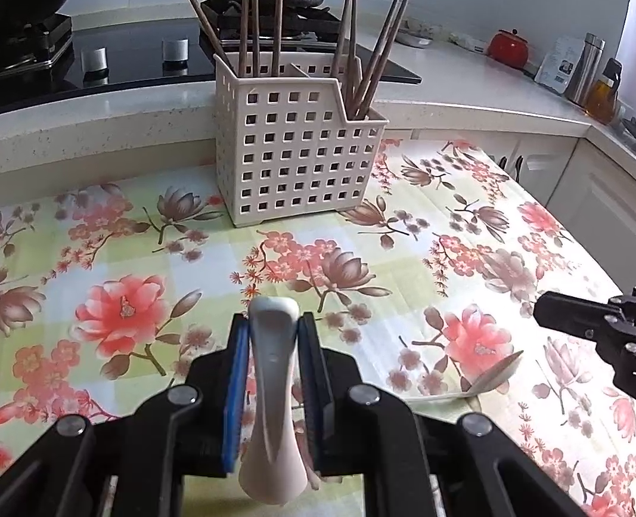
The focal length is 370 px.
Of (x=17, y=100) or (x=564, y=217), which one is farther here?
(x=564, y=217)

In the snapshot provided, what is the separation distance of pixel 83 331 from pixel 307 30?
1.721 ft

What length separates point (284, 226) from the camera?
35.4cm

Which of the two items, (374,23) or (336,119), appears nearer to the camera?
(336,119)

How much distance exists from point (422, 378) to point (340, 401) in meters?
0.204

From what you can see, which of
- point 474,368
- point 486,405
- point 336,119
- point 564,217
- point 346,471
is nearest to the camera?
point 346,471

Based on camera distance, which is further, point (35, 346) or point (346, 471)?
point (35, 346)

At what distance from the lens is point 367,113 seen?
0.339m

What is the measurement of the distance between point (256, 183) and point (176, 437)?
0.880ft

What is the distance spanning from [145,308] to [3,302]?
133 millimetres

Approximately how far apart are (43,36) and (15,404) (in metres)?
0.468

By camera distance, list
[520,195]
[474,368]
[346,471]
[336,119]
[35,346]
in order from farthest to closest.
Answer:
1. [520,195]
2. [336,119]
3. [474,368]
4. [35,346]
5. [346,471]

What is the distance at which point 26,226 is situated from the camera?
0.932 feet

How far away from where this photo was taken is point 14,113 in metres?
0.266

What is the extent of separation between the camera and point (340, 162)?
0.334 metres

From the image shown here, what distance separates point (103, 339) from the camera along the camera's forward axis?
0.232 m

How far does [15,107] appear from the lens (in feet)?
0.901

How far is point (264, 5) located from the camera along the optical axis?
460 mm

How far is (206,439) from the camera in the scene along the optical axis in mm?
67

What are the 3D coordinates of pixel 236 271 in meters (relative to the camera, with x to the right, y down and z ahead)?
(-0.068, 0.011, 0.304)

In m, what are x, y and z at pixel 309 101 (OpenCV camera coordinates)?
(-0.005, -0.123, 0.273)

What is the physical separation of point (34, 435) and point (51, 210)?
0.773 ft

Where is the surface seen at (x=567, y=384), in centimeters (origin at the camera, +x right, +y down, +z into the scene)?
(23.5, 11.8, 27.0)
